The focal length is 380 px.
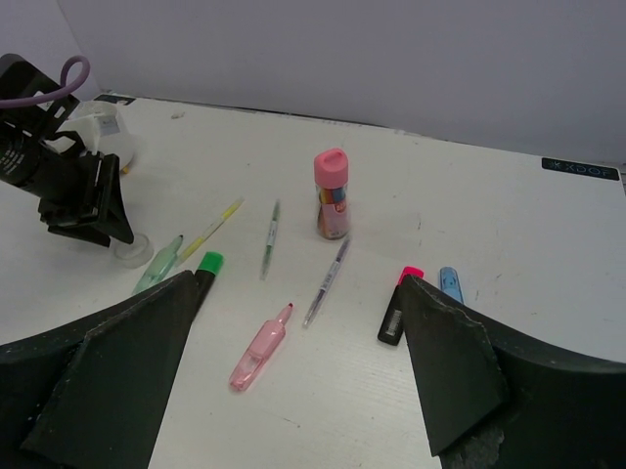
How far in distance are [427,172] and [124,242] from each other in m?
0.483

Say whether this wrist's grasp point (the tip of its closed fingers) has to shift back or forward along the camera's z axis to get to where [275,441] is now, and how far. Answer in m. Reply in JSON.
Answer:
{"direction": "forward", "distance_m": 0.215}

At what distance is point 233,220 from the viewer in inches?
22.97

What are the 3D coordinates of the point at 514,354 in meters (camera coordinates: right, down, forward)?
(0.039, 0.022, 0.074)

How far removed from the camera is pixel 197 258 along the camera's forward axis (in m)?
0.536

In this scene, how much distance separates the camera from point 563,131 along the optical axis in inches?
25.41

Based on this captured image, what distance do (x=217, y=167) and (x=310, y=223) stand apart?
22.7 cm

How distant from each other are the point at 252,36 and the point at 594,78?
0.589 metres

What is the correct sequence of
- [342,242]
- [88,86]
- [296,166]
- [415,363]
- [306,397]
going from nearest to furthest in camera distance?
[415,363], [306,397], [342,242], [296,166], [88,86]

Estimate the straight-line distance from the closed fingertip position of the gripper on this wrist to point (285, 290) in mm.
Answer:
342

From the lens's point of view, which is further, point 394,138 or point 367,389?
point 394,138

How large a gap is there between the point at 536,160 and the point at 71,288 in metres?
0.738

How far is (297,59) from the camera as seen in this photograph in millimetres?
738

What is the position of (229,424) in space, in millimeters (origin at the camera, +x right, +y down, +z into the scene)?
(-83, 183, 378)

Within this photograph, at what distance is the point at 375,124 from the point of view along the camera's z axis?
2.553 ft

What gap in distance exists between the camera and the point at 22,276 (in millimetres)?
536

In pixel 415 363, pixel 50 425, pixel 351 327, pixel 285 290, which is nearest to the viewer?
pixel 50 425

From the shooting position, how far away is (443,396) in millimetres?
104

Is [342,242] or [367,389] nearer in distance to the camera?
[367,389]

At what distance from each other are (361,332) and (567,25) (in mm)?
527

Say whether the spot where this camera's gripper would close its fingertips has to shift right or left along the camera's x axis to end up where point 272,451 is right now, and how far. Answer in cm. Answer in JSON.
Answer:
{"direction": "left", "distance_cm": 3.2}

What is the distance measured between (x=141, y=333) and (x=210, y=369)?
34.3 cm

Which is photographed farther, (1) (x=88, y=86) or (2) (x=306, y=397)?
(1) (x=88, y=86)

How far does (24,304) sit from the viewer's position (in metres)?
0.500

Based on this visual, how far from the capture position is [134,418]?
101 mm

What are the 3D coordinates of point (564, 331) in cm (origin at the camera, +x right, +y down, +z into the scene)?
(27.9, 10.1, 42.1)

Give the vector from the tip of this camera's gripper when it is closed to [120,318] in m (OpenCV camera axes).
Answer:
(-0.042, 0.003, -0.054)
